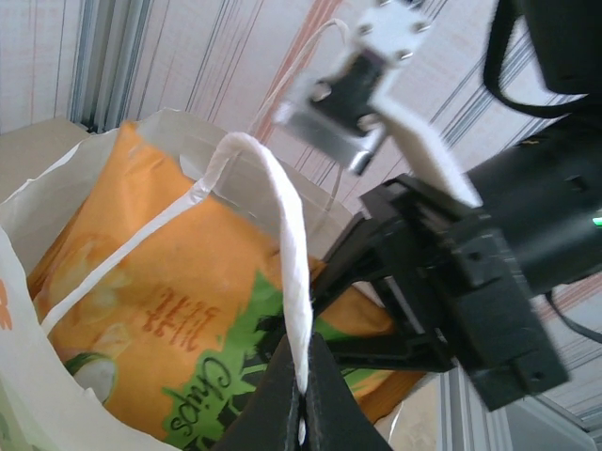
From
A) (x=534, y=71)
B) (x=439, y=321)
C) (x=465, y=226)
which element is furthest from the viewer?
(x=534, y=71)

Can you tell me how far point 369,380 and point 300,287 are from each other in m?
0.094

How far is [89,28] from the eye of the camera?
50.1cm

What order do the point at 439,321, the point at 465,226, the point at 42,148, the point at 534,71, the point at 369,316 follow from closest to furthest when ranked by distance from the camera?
the point at 465,226 < the point at 439,321 < the point at 369,316 < the point at 534,71 < the point at 42,148

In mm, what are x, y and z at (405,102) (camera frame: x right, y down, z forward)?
(142, -157, 476)

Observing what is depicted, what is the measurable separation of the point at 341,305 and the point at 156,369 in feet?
0.272

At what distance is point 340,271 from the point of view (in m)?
0.136

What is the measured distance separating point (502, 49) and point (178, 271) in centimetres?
15.9

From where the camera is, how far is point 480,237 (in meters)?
0.100

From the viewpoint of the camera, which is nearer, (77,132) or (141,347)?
(141,347)

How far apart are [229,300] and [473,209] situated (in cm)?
10.1

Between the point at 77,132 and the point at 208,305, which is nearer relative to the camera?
the point at 208,305

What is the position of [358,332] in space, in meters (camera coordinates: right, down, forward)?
(0.025, 0.045, 0.151)

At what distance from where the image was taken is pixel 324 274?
0.145m

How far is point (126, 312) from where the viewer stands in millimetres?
156

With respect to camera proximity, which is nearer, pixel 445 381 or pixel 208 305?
pixel 208 305

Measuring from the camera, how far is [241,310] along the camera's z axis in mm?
157

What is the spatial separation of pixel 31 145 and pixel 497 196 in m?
0.572

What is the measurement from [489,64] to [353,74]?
76 millimetres

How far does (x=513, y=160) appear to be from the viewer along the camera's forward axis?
0.134m

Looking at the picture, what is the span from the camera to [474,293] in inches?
4.12

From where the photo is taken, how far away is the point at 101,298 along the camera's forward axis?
0.511ft

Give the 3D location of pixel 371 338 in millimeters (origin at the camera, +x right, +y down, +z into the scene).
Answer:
(30, 47, 148)
